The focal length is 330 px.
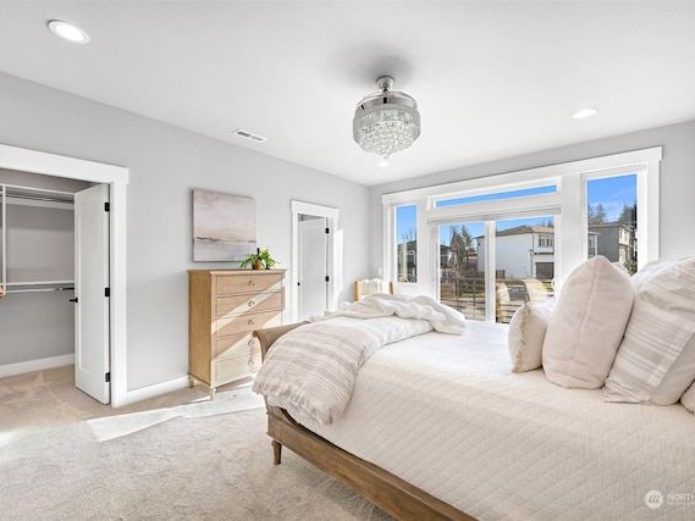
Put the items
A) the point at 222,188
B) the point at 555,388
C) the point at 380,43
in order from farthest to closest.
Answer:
the point at 222,188 > the point at 380,43 > the point at 555,388

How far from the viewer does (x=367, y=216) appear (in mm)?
5664

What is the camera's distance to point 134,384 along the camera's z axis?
2.99 m

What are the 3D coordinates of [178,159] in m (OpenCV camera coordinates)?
(-1.68, -1.01, 3.28)

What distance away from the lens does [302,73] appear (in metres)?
2.31

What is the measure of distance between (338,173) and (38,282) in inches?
157

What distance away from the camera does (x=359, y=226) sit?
5.52 meters

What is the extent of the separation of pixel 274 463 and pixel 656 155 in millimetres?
4336

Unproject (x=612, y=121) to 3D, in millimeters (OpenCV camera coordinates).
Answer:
(2489, -1309, 3132)

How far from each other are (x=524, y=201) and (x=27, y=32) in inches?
185

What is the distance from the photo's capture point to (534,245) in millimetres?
4164

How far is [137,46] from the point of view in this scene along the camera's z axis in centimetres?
202

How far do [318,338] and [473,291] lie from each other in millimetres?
3430

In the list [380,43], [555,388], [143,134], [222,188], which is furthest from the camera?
[222,188]

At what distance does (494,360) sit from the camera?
1.64 meters

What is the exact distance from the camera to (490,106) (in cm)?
282

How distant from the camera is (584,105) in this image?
2.80 metres

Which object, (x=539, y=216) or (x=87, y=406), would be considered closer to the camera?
(x=87, y=406)

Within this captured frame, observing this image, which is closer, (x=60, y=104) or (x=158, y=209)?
(x=60, y=104)

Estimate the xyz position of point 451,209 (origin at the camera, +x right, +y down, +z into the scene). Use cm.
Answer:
(151, -75, 484)

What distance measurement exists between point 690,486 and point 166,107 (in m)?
3.72

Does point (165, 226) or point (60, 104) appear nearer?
point (60, 104)

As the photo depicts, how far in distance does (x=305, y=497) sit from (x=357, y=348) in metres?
0.88
